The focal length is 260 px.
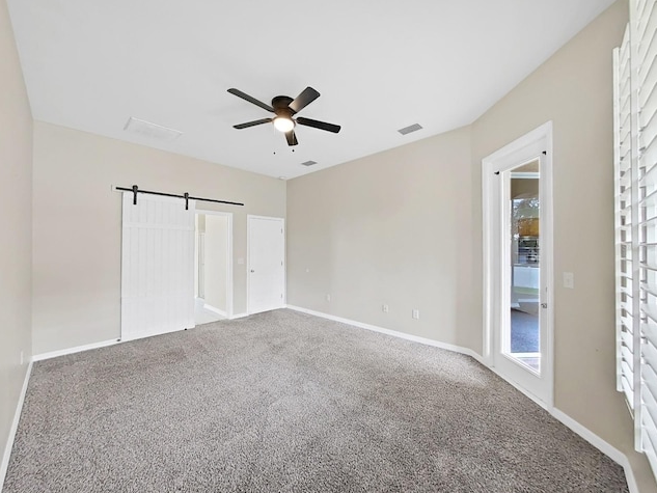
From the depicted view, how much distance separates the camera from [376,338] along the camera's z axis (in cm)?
394

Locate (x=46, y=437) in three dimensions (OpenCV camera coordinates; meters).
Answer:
(-2.04, 1.38, 1.87)

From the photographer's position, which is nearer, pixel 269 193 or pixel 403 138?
pixel 403 138

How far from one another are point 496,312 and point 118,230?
5106mm

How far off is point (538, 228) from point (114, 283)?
5276mm

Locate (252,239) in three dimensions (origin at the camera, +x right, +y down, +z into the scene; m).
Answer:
(-1.57, -0.15, 5.39)

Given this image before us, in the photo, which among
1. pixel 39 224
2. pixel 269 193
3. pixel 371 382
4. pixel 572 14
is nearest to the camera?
pixel 572 14

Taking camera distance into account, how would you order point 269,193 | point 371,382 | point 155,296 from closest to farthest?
1. point 371,382
2. point 155,296
3. point 269,193

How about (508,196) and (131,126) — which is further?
(131,126)

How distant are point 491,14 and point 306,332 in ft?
13.5

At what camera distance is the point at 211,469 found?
1.60 meters

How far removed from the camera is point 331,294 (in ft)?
16.5

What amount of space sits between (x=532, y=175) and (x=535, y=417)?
2.15 metres

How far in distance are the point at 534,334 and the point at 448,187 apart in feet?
6.46

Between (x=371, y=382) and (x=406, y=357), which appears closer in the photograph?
(x=371, y=382)

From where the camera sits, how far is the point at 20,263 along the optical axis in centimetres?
235

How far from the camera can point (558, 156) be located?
6.84 feet

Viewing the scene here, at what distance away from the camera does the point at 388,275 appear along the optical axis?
13.7 feet

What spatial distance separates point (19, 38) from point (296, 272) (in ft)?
15.3

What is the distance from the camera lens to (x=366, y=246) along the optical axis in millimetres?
4475

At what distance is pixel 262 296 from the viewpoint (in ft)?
18.2

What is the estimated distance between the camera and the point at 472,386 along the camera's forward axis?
256 centimetres

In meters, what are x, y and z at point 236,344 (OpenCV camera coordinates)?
(-1.33, 1.40, 3.73)
